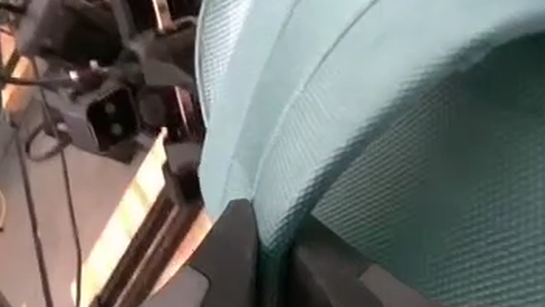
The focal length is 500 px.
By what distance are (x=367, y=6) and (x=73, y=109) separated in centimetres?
31.2

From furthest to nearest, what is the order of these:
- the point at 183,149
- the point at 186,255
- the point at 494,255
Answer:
the point at 186,255 → the point at 183,149 → the point at 494,255

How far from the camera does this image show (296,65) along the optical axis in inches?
4.09

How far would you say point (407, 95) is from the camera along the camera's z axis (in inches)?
3.09

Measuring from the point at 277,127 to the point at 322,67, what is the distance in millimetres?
15

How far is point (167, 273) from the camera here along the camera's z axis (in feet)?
2.13

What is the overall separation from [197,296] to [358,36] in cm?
5.4

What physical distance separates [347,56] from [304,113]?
1.3cm

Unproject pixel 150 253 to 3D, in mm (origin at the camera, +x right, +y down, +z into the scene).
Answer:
(-166, 136, 674)

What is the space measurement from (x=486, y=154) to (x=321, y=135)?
68mm

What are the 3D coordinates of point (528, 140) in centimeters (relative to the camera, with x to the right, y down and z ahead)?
(6.3, -0.3, 13.0)

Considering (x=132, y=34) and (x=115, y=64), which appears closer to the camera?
(x=132, y=34)

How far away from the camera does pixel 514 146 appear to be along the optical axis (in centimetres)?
13.2

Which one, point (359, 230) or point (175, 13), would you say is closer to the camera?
point (359, 230)

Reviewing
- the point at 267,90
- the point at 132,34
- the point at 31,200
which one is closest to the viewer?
the point at 267,90

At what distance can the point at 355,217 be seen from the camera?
0.14 meters

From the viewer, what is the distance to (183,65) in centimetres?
34.1

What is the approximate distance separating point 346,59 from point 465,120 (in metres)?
0.06

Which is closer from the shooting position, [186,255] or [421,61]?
[421,61]

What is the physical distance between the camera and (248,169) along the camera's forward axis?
110mm

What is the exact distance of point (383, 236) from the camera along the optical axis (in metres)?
0.14

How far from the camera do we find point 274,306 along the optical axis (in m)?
0.09

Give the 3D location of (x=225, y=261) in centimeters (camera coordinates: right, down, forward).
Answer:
(-0.7, 1.6, 7.5)
